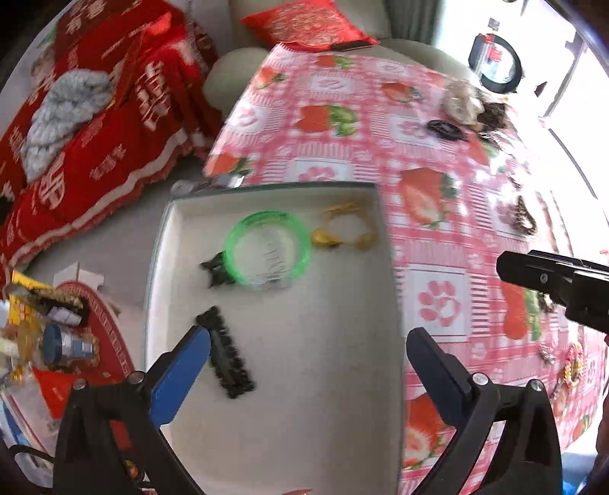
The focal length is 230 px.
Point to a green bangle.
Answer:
(268, 248)

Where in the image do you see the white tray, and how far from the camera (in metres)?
(343,419), 0.159 metres

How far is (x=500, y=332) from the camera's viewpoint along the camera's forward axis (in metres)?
0.18

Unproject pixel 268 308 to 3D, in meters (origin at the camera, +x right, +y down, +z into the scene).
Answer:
(-0.032, 0.041, 0.195)

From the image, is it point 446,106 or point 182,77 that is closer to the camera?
point 446,106

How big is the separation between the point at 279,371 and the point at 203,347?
9.3 cm

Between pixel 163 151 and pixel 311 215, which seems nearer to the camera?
pixel 311 215

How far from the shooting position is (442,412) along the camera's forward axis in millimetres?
64

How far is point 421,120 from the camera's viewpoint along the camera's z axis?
0.942 ft

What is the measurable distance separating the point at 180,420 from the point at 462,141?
504 mm

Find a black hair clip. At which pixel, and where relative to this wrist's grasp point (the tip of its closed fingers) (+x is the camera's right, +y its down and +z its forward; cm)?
(227, 352), offset (-6.6, 4.2, 4.5)

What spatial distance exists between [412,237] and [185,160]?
114.0cm

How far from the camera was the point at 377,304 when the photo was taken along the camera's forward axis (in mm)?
191

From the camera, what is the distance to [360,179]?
24.7cm

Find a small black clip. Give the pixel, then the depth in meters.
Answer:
(217, 270), 0.197 meters

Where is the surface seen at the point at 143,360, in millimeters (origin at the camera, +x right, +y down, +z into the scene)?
(-141, 86, 152)

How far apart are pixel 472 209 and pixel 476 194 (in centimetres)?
3.1

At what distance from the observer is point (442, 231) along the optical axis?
21.9cm

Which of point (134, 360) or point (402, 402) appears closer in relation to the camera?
point (402, 402)

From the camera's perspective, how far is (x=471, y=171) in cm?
24.9

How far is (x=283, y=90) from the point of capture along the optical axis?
328 millimetres
